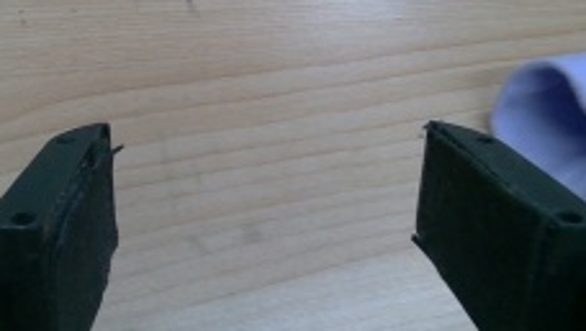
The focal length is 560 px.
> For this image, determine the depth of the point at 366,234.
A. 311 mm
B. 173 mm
B
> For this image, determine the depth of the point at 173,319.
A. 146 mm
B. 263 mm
A
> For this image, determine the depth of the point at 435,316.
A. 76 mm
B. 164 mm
B
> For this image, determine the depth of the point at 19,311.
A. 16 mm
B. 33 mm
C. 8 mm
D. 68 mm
D
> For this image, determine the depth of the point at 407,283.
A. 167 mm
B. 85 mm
A
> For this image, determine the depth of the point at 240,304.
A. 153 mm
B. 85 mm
A
